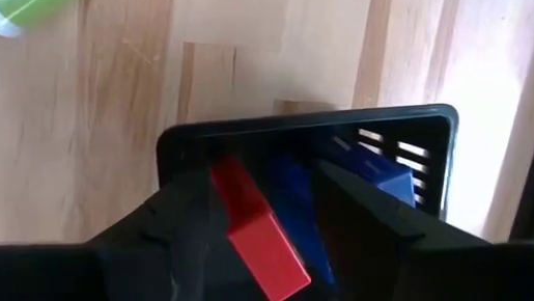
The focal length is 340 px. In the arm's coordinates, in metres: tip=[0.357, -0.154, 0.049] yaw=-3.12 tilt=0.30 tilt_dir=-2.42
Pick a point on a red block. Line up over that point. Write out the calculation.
Red block: at (256, 235)
Where the gripper would land: (234, 137)
Offset right in the image ≈ -0.004 m
Offset up in the image ≈ -0.018 m
Image right, in the arm's axes = (cos(yaw), sin(yaw)) = (cos(-3.12), sin(-3.12)) = (-1.000, -0.022)
Image up, in the arm's axes = (-sin(yaw), cos(yaw)) = (0.022, -1.000)
Move = offset right × image right + offset up × image up = -0.004 × (-1.000, -0.022) + (-0.018) × (0.022, -1.000) = (0.004, 0.018) m
New position = tip + move = (0.357, -0.154) + (0.004, 0.018) = (0.361, -0.136) m
Distance to move = √(0.004² + 0.018²) = 0.018 m
Already lined up (within 0.02 m)? 0.018 < 0.02, so yes
